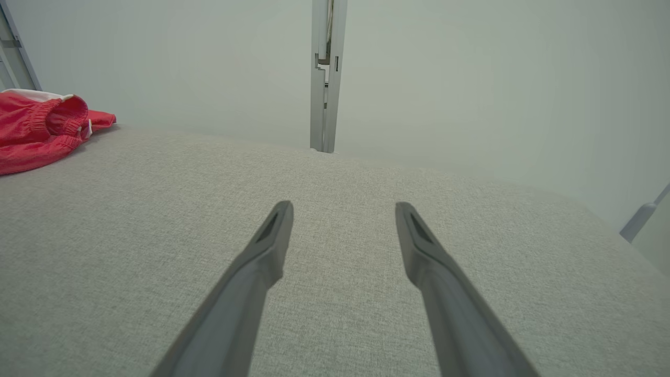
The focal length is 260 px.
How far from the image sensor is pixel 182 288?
0.21 m

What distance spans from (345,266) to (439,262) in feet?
0.57

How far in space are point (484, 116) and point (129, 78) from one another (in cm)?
103.2

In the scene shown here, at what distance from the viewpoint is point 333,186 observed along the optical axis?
0.35 meters

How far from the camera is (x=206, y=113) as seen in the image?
78.9 centimetres

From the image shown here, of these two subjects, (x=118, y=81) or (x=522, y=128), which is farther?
(x=118, y=81)

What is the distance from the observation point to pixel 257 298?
0.07 metres

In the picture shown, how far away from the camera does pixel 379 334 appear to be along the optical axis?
0.629 ft

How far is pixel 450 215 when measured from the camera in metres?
0.33

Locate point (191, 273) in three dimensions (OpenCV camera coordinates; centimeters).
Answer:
(-12.4, 7.6, 22.2)

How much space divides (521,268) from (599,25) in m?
0.65

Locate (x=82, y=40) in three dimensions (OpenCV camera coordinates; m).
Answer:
(-0.750, -0.434, 0.729)

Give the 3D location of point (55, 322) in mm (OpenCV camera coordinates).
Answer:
(-210, 103, 181)

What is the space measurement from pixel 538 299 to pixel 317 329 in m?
0.20

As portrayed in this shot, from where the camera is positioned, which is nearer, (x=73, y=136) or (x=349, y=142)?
(x=73, y=136)

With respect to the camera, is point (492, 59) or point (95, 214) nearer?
point (95, 214)

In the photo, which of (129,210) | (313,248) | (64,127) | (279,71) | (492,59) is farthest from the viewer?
(279,71)

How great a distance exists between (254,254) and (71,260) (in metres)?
0.26

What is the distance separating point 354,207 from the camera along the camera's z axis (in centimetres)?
31.7

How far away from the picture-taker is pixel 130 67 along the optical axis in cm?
75.2

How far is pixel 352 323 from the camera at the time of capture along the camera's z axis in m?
0.20

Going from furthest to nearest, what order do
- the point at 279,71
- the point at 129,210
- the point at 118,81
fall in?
the point at 118,81, the point at 279,71, the point at 129,210

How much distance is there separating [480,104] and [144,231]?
73.7 centimetres
